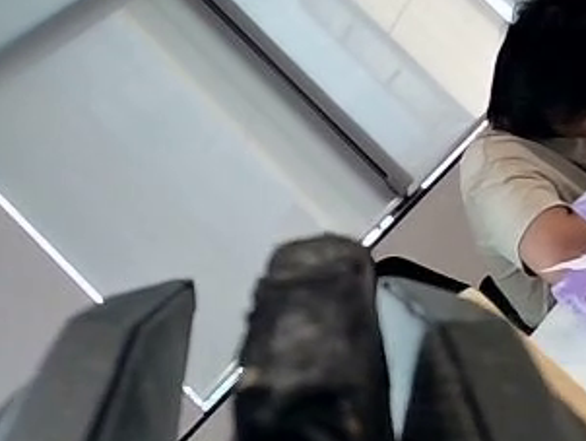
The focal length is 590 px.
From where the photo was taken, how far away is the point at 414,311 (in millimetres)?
82

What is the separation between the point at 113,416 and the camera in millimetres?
61

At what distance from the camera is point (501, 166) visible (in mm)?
1045

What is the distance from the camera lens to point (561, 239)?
2.912 feet

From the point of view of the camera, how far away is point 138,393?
0.068 m

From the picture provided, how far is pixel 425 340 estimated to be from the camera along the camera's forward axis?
0.247ft

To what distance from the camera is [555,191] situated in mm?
990

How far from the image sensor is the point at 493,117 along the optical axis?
1.126 m

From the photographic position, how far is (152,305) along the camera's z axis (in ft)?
0.261

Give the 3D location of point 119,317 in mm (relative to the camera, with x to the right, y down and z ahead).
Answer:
(-23, 13, 76)
